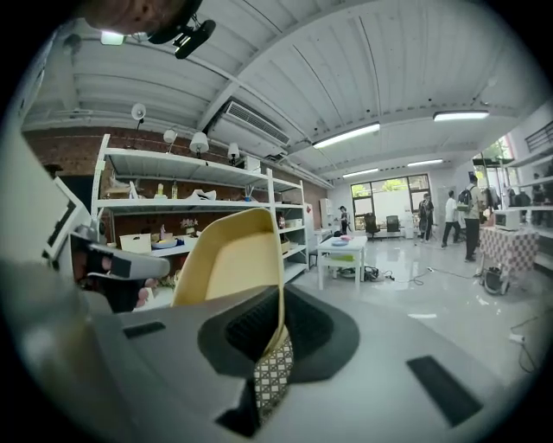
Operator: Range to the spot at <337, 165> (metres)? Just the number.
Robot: 3.99
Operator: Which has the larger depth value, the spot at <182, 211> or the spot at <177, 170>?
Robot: spot at <182, 211>
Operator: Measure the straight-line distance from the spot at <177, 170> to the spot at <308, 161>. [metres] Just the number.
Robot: 3.53
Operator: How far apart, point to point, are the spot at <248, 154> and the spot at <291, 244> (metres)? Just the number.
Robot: 1.88
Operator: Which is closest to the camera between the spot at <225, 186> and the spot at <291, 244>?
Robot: spot at <225, 186>
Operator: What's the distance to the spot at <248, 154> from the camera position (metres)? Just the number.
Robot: 2.25
